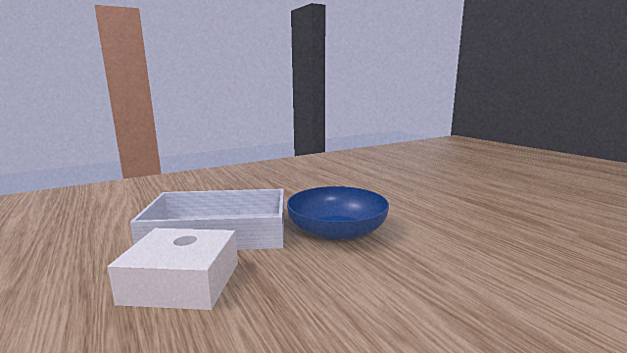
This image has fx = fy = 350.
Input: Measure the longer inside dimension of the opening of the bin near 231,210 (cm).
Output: roughly 13.1 centimeters
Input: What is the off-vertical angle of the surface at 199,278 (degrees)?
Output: roughly 0 deg
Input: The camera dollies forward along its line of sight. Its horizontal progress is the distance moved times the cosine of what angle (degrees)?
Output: roughly 16 deg
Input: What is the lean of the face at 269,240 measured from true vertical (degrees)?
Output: roughly 0 deg
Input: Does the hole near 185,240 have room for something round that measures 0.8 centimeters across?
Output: yes
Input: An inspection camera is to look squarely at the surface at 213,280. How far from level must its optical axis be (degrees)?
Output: roughly 1 deg
